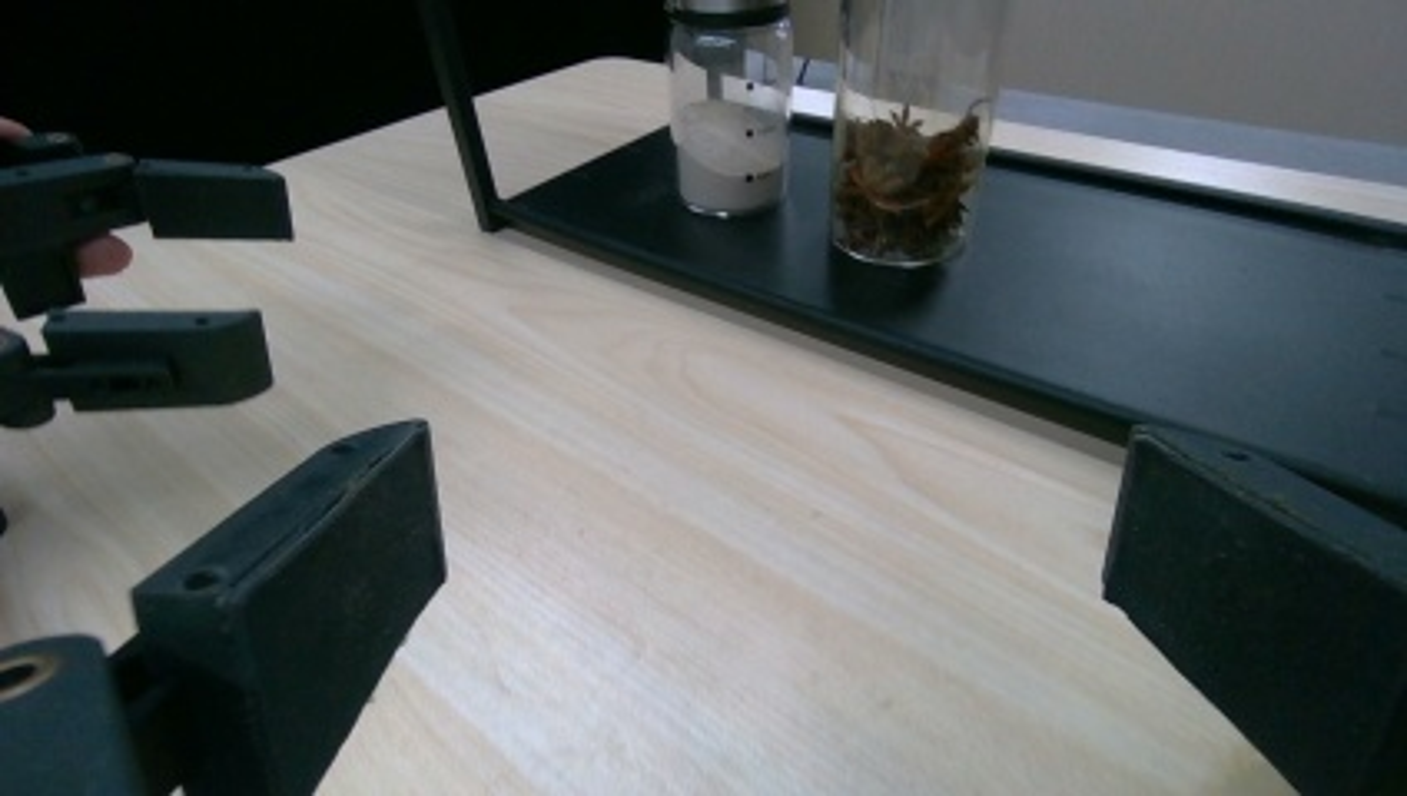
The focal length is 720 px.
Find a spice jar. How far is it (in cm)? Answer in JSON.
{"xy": [731, 34], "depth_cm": 31.0}
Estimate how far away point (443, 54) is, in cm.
32.5
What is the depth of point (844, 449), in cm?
24.1
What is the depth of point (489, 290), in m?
0.334
